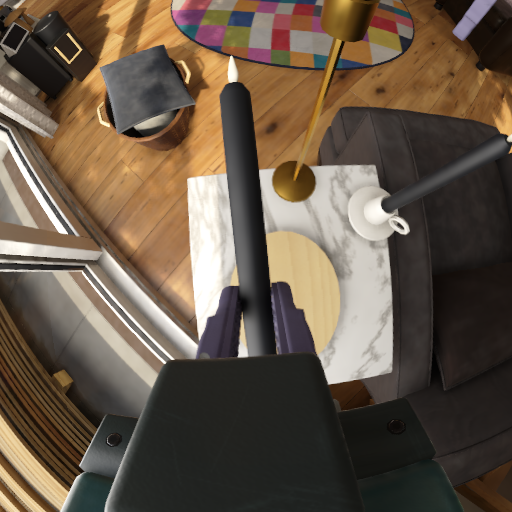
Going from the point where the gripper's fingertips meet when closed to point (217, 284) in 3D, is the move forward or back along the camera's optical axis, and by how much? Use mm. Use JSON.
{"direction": "forward", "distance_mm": 238}

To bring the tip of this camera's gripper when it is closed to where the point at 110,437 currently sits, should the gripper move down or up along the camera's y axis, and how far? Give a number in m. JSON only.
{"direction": "down", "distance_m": 0.020}

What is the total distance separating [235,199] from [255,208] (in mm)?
11

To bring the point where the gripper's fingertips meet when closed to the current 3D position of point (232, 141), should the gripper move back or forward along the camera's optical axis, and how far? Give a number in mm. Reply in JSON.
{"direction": "back", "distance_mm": 41}

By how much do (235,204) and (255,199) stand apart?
11 mm

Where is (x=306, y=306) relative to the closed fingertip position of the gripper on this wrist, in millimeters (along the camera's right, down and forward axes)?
(75, 50, 220)

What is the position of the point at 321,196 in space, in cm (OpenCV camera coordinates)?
(10.4, -9.4, 40.6)

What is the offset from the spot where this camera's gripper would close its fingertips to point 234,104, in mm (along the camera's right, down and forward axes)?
(-11, -102, -47)

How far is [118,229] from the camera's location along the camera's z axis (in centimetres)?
104.8

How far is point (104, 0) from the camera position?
3.806 feet

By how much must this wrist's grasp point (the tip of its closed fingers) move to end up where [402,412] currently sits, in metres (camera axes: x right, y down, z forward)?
(0.035, 0.013, -0.117)

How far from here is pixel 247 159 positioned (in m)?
0.13

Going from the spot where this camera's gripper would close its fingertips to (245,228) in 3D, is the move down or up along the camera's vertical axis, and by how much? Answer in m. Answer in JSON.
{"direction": "up", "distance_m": 0.039}

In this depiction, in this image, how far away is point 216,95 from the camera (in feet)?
3.49

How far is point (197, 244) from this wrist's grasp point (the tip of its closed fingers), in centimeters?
26.3

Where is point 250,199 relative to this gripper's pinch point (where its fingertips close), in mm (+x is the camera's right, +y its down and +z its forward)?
(-3, -54, -33)

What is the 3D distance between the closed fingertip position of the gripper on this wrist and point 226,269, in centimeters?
24.3

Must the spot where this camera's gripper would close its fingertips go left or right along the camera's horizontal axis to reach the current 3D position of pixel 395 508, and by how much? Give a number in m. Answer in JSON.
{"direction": "right", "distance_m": 0.024}

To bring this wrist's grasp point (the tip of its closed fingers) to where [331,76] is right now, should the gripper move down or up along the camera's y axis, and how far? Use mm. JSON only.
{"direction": "up", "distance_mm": 153}

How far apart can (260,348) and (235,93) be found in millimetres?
147
